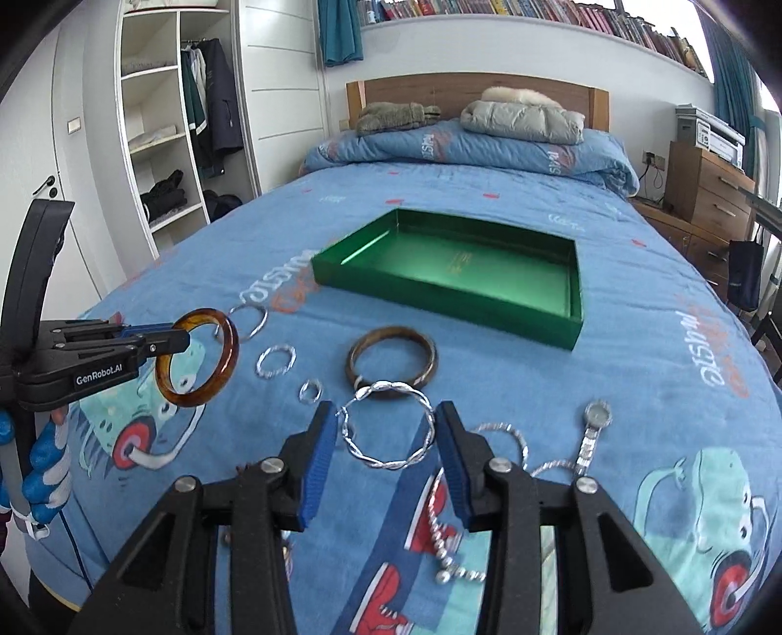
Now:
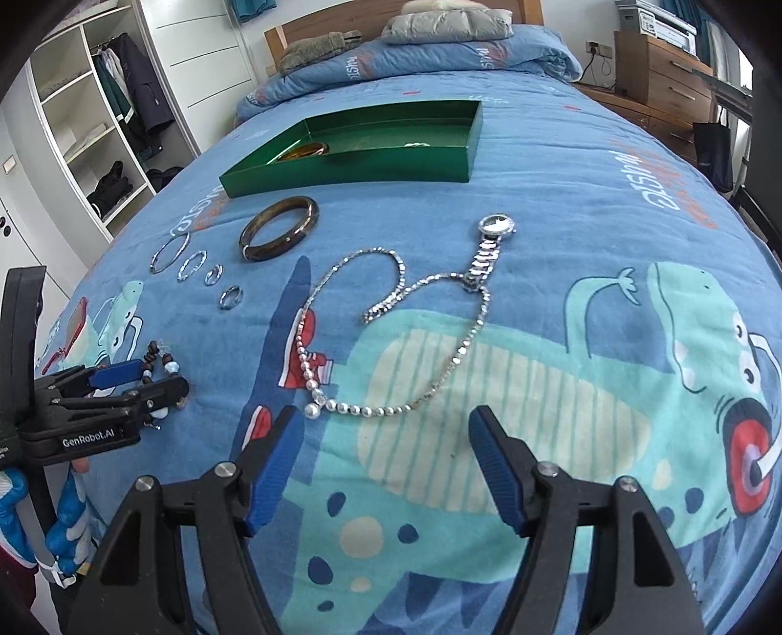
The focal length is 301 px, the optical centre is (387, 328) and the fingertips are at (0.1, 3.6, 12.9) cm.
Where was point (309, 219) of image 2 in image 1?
[431, 367]
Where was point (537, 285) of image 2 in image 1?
[622, 478]
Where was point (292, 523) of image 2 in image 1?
out of view
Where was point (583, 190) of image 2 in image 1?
[659, 370]
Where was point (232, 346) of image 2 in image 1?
[349, 496]
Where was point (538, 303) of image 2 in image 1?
[622, 494]
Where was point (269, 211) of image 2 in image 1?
[378, 333]
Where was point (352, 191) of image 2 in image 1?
[466, 337]
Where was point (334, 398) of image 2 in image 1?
[462, 566]
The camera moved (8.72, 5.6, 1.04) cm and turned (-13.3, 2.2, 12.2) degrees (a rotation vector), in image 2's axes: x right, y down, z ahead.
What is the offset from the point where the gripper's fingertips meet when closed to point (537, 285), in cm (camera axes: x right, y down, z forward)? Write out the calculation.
In image 1: (622, 478)
Lens distortion: too large to triangulate
Estimated depth ~ 15.2 cm
Right of the camera ~ 8.4 cm
Down from the camera ~ -2.4 cm
Offset = (right, down, depth) - fingertips = (8.4, -2.4, 15.2) - (0.1, 3.6, 12.9) = (8.3, -6.0, 2.3) cm
Would the fingertips close on that exact spot? no
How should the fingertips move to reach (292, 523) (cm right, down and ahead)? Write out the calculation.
In image 1: out of view, so can't triangulate
Estimated depth ~ 11.0 cm
Right of the camera ~ -4.3 cm
Down from the camera ~ 8.8 cm
Offset = (right, down, depth) - fingertips = (-4.3, 8.8, 11.0) - (0.1, 3.6, 12.9) = (-4.4, 5.2, -1.9) cm
Would the fingertips close on that exact spot? no
